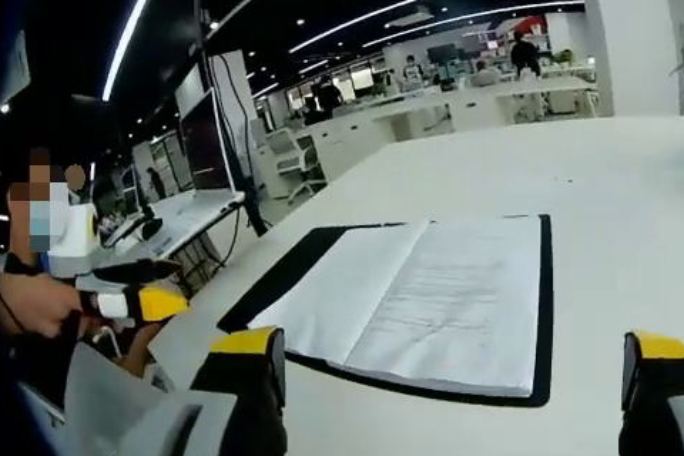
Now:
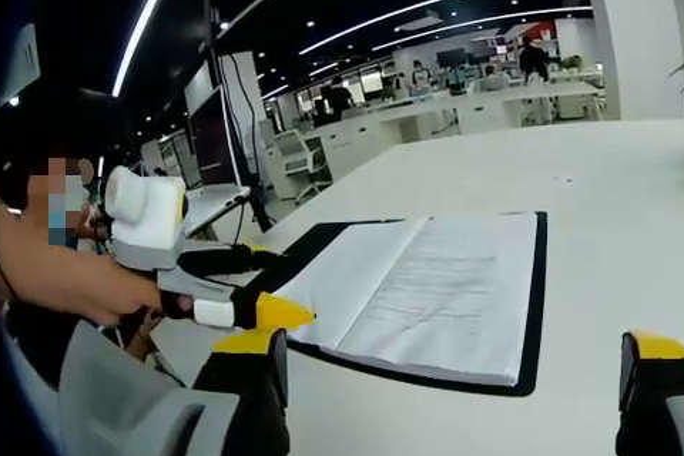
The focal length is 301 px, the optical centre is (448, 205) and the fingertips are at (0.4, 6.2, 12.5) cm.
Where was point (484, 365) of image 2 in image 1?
[497, 377]
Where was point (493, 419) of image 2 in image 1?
[505, 430]
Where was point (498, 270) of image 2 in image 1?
[504, 277]
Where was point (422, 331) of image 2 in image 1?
[432, 343]
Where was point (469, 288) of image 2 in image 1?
[477, 297]
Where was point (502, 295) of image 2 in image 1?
[510, 304]
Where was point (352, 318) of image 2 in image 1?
[359, 330]
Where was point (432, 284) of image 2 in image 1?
[438, 293]
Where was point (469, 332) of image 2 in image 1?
[480, 344]
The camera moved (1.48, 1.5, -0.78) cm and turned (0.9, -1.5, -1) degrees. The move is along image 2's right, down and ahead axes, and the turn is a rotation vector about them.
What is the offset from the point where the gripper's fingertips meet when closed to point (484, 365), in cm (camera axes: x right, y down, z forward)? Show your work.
In image 1: (497, 377)
Lens distortion: too large to triangulate
Depth by eye ≈ 22.6 cm
Right of the camera ≈ 3.0 cm
Down from the camera ≈ 13.3 cm
Offset = (right, down, depth) - fingertips = (3.0, 13.3, 22.6) - (0.4, 6.2, 12.5) = (2.6, 7.1, 10.1) cm
If I closed now, would that point be between the fingertips? no
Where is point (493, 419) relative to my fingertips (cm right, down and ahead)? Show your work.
In image 1: (505, 430)
Lens distortion: too large to triangulate
Depth by eye ≈ 18.9 cm
Right of the camera ≈ 3.5 cm
Down from the camera ≈ 16.6 cm
Offset = (right, down, depth) - fingertips = (3.5, 16.6, 18.9) - (0.4, 6.2, 12.5) = (3.1, 10.4, 6.4) cm
If I closed now, would that point be between the fingertips? no
